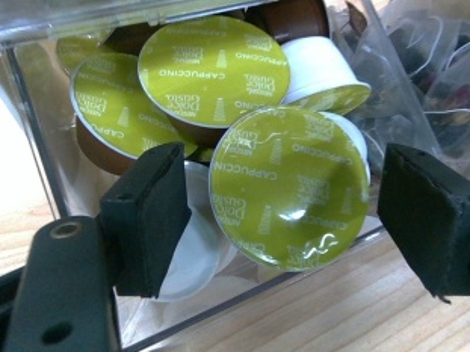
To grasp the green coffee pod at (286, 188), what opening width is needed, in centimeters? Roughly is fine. around 5cm
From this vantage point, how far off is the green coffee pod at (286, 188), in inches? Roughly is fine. around 4in
